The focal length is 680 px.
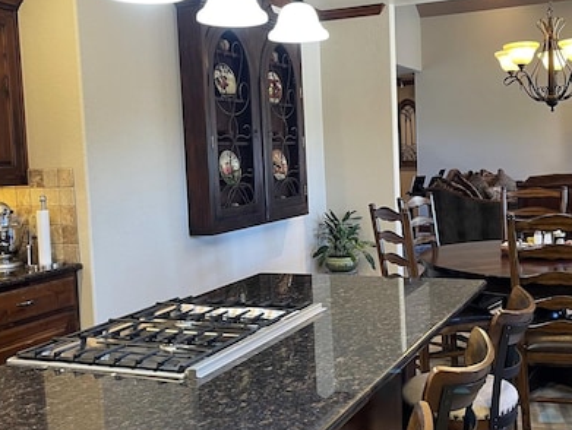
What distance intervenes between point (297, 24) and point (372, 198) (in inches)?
134

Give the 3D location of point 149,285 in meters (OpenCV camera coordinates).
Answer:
(-0.72, 0.38, 3.76)

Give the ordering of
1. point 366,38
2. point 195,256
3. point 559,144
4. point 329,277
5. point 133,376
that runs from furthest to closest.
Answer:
1. point 559,144
2. point 366,38
3. point 195,256
4. point 329,277
5. point 133,376

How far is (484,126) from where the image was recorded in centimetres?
975

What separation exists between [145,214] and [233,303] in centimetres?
160

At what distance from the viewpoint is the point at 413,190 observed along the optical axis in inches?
374

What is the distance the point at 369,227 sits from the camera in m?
5.54

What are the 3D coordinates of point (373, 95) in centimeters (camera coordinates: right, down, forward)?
(71, -96, 545)

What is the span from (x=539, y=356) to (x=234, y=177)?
2.04 meters

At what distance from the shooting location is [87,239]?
3342 millimetres

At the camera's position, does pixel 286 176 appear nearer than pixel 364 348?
No

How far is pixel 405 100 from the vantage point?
10.7 m

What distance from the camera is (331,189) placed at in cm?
566

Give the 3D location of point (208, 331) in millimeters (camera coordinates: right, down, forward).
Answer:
(-201, 305, 1840)

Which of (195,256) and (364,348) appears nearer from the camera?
(364,348)

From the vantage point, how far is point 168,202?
12.6 feet

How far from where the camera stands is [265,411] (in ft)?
4.39

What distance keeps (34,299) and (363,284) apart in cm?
151

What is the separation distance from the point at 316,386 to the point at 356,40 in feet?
14.5

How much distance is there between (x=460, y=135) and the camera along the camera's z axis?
9.94 meters

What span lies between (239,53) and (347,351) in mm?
2875

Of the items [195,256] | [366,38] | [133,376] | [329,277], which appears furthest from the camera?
[366,38]

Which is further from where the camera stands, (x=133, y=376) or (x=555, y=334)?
(x=555, y=334)
